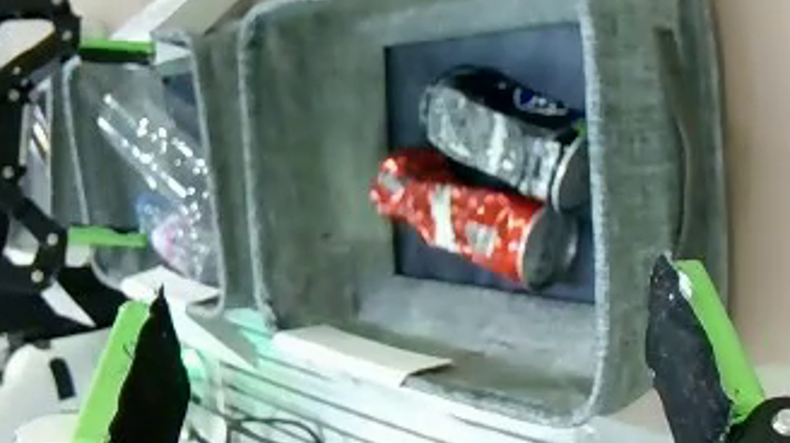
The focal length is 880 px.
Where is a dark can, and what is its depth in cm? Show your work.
Pixel: (504, 128)
Edge pixels: (492, 176), (534, 89)
Span in the image = √((534 − 492)² + (176 − 89)²) = 97 px
Actual span ≈ 5.2 cm
Distance from the camera = focal length × actual span / span in the image = 880 × 5.2 / 97 = 47.2 cm
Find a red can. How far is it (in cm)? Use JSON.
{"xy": [504, 234], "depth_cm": 44.9}
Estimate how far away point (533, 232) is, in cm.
44.1
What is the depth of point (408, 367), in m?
0.47
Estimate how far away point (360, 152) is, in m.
0.59
